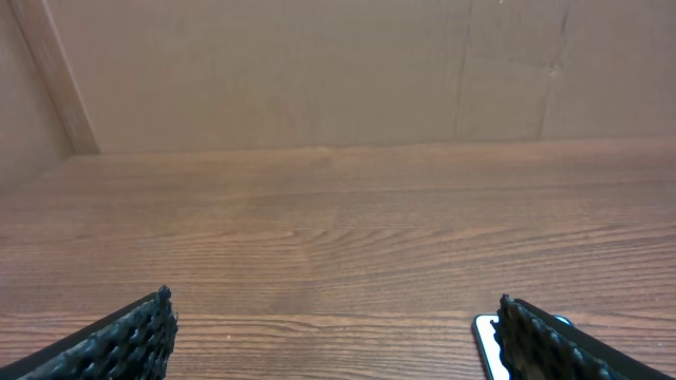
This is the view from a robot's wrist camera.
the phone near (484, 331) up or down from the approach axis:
down
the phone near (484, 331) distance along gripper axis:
12.6 centimeters
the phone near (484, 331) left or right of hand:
right
